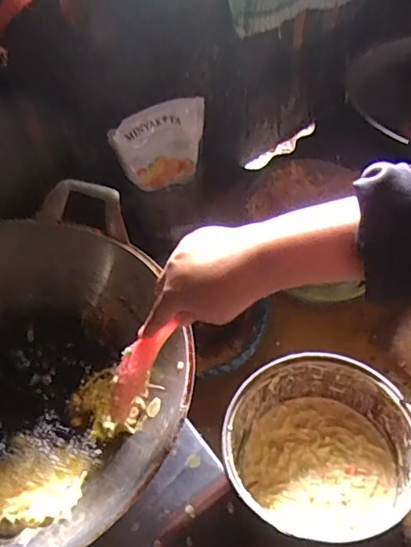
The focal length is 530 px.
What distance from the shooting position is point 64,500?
49.6cm

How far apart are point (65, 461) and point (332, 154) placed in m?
0.893

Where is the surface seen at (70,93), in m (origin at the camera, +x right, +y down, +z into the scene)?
(-0.172, -0.230, 0.670)

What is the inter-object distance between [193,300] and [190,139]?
0.397 m

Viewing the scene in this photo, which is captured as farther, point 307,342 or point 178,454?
point 307,342

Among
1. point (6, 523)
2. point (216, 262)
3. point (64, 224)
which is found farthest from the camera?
point (64, 224)

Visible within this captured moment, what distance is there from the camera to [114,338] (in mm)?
618

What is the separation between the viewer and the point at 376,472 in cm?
62.5

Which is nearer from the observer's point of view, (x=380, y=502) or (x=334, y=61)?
(x=380, y=502)

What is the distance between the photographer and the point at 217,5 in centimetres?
73.5

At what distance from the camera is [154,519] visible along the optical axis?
1.774 ft

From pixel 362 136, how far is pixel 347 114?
0.236 ft

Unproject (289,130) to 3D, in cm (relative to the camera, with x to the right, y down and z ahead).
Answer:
(17.3, -29.5, 109.1)

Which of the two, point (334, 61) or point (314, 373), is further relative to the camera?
point (334, 61)

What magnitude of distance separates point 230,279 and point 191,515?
10.90 inches

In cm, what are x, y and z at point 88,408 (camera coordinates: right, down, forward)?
(-12.9, 14.9, 57.7)

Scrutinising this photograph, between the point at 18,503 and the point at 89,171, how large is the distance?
44.6 cm

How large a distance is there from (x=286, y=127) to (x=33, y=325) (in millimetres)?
677

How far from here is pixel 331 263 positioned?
40.3 cm

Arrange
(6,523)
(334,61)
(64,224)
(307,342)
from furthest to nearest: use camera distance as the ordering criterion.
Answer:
(334,61) > (307,342) > (64,224) > (6,523)

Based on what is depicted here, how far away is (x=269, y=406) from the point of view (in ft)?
2.276

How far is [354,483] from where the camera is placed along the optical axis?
0.619m

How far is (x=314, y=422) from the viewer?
674mm
